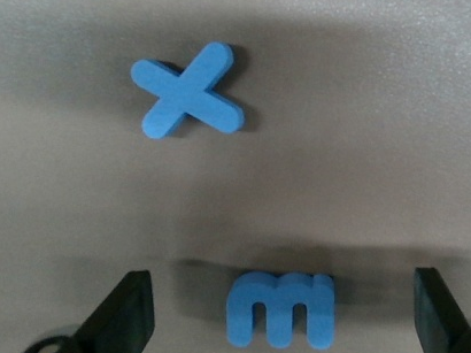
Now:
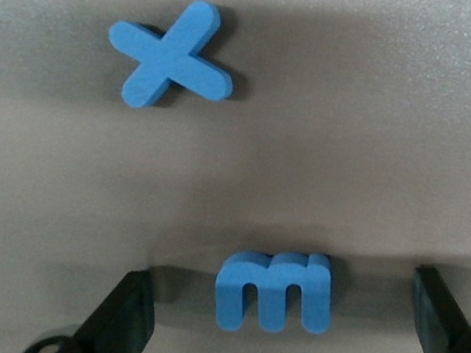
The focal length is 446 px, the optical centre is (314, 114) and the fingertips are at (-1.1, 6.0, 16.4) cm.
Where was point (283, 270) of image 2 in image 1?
[290, 290]
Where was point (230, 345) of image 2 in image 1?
out of view
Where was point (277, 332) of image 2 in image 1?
[284, 348]
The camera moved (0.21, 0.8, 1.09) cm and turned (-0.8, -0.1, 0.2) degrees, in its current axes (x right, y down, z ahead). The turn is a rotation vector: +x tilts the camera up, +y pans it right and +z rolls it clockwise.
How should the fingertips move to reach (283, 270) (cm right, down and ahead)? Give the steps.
Same point in image 1: (290, 290)
Lens distortion: small
Corrected for the turn = (290, 290) rotated by (0.8, 0.1, -0.2) degrees = (292, 283)
Disparity in y = 283 - 270 = 13 px
Pixels from centre = 283 - 114 = 169 px
Depth = (focal length * move down - pixels from centre * move ahead) / disparity = (446 * 0.8 - 169 * 1.09) / 13 = (356.8 - 184.21) / 13 = 172.59 / 13 = 13.3 cm
Right of the camera = (x - centre x) * depth / focal length = (283 - 314) * 13.3 / 446 = -0.9 cm
Down from the camera = (y - centre y) * depth / focal length = (270 - 114) * 13.3 / 446 = 4.7 cm
From the fingertips = (right, down, depth) - fingertips = (-0.9, 4.7, 13.3) - (-1.1, 6.0, 16.4) = (0.2, -1.3, -3.1) cm
Would the fingertips close on that exact spot? maybe
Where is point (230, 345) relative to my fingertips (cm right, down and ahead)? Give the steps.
Same point in image 1: out of view, so can't triangulate
Estimated depth: about 15.0 cm
Right of the camera = (x - centre x) * depth / focal length = (230 - 314) * 15.0 / 446 = -2.8 cm
Down from the camera = (y - centre y) * depth / focal length = (345 - 114) * 15.0 / 446 = 7.8 cm
From the fingertips = (right, down, depth) - fingertips = (-2.8, 7.8, 15.0) - (-1.1, 6.0, 16.4) = (-1.7, 1.8, -1.4) cm
Would the fingertips close on that exact spot? maybe
